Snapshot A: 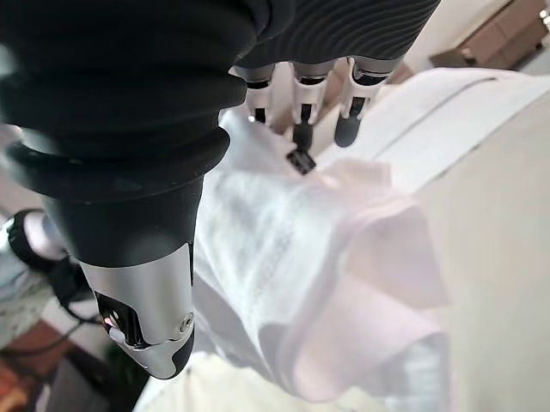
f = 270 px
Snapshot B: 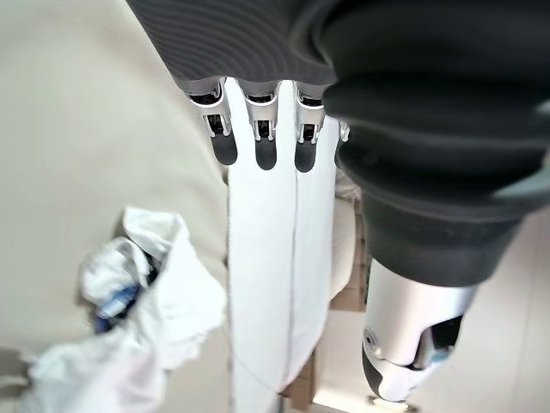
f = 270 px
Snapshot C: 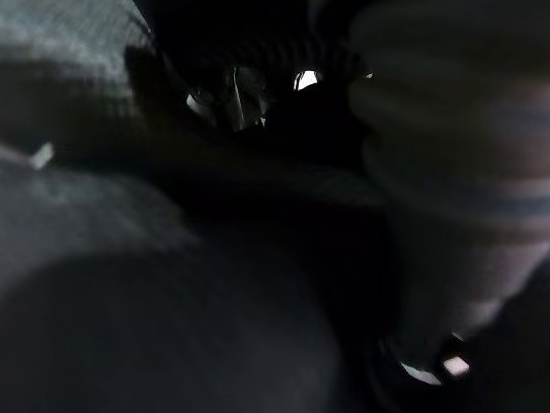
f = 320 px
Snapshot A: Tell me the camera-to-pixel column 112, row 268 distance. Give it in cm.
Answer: 8.1 cm from the camera.
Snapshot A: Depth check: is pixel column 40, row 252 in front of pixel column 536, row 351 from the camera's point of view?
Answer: Yes
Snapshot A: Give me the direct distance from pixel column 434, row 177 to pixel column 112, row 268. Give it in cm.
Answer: Looks like 76.0 cm.
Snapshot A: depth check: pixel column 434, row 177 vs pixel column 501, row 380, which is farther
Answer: Pixel column 434, row 177 is further away.
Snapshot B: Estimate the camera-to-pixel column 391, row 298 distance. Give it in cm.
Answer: 6.9 cm, roughly.
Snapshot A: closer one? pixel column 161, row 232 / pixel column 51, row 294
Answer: It looks like pixel column 161, row 232 is nearer.
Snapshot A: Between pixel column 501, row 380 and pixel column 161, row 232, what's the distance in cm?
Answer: My estimate is 47.0 cm.
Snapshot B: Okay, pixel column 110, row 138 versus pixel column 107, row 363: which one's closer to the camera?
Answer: Pixel column 107, row 363.
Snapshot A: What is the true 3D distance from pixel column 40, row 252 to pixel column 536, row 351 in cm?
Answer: They're about 55.1 cm apart.
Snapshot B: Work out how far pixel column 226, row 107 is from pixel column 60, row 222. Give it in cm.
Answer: Estimated: 22.7 cm.
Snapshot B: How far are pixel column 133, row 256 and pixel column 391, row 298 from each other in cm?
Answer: Around 31.0 cm.
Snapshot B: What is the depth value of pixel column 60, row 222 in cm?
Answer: Looks like 25.8 cm.
